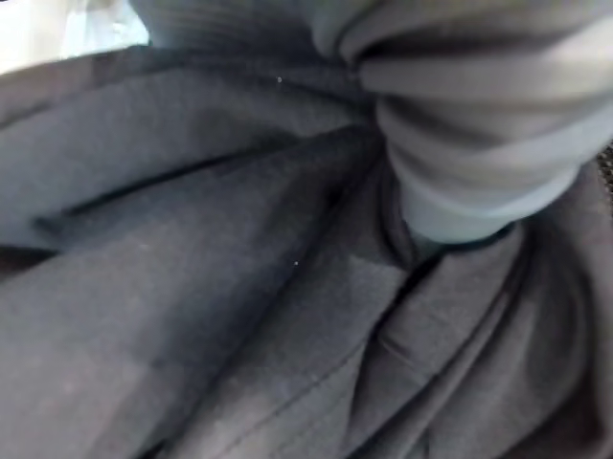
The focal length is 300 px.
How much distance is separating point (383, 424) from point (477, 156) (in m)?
0.061

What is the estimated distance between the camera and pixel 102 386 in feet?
0.240

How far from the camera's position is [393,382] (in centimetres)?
7.1

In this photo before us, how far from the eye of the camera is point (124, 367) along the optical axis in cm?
7.4

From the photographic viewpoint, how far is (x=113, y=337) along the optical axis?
0.075m

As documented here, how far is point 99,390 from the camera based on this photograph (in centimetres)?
7.3

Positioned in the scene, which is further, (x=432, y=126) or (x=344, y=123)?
(x=344, y=123)

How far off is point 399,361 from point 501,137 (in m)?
0.053

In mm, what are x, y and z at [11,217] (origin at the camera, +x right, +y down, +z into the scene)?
(-81, -8, 80)

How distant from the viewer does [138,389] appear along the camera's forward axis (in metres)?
0.073

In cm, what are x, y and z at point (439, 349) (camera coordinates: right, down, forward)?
(2.9, 2.3, 6.9)

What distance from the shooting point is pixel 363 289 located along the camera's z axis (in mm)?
68

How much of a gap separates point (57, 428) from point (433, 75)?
10.4 centimetres

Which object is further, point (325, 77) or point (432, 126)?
point (325, 77)

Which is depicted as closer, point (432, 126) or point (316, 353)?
point (432, 126)

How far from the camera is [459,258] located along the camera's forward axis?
68mm

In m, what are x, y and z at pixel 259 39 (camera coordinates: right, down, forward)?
(-0.014, -0.053, 0.076)

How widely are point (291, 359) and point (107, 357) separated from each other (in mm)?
47

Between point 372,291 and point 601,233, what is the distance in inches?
1.99

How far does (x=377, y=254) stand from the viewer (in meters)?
0.069
